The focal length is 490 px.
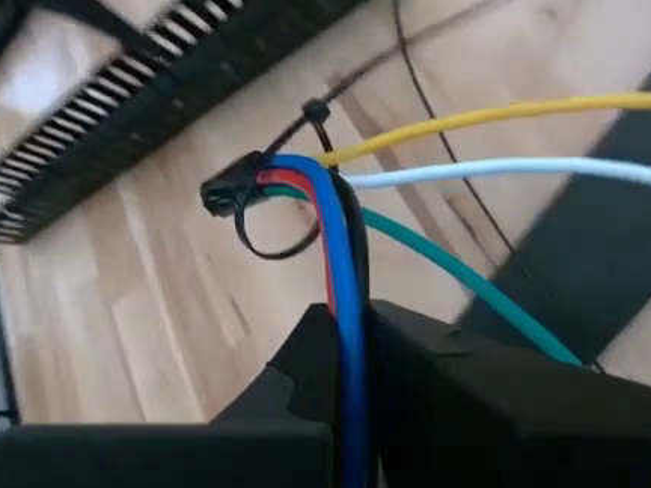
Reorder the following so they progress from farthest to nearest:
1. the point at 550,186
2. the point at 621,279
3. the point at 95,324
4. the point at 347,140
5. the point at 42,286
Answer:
the point at 42,286 > the point at 95,324 > the point at 347,140 > the point at 550,186 > the point at 621,279

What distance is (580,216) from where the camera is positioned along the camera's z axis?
8.00 inches

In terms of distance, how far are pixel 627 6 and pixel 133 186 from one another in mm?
314

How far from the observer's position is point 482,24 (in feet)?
0.787

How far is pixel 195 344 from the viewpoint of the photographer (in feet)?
0.998

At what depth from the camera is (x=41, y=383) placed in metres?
0.380

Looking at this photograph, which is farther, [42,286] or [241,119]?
[42,286]

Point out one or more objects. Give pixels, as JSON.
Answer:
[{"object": "cables", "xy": [338, 250]}]

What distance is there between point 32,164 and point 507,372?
42.6 cm

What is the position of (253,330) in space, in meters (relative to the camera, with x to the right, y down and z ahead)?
(-0.042, 0.050, 0.283)

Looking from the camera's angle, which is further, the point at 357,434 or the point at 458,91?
the point at 458,91

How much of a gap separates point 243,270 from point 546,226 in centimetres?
16.7

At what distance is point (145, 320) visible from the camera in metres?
0.330

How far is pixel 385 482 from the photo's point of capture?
0.077 metres

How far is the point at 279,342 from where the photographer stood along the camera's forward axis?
0.894 feet

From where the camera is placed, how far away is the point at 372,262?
25.1 centimetres

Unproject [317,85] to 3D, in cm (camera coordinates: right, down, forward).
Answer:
(-0.5, -9.3, 28.5)

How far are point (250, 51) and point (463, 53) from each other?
12.6 cm
